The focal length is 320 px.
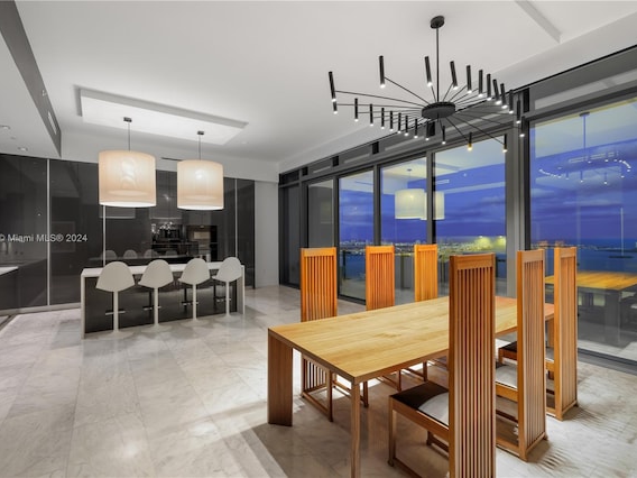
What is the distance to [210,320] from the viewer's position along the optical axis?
4892 millimetres

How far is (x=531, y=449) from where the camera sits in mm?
1961

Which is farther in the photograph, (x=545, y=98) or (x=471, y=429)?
(x=545, y=98)

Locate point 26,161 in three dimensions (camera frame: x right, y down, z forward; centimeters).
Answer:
(-496, -132, 518)

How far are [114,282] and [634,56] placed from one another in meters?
5.95

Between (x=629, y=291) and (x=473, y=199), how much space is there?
1.76 metres

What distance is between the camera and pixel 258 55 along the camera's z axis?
321 cm

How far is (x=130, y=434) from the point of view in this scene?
204cm

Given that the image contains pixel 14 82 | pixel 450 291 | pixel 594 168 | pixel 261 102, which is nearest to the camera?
pixel 450 291

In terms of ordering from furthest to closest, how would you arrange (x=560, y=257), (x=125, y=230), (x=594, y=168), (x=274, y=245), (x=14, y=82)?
(x=274, y=245) → (x=125, y=230) → (x=594, y=168) → (x=14, y=82) → (x=560, y=257)

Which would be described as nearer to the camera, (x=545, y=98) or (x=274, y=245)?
(x=545, y=98)

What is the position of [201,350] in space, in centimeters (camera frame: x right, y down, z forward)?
(-134, 127, 358)

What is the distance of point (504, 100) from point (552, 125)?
4.15 feet

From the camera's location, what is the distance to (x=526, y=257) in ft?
5.91

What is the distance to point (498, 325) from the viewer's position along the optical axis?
218 centimetres

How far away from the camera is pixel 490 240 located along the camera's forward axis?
4104 mm

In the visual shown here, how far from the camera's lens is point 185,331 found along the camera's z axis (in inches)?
169

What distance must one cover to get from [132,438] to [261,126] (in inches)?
182

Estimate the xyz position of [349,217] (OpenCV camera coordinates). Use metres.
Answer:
(0.60, -0.44, 6.45)

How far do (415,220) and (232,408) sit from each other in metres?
3.72

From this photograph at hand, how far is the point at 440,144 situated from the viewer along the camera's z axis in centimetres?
453

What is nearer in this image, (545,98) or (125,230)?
(545,98)

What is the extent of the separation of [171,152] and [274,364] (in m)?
5.85
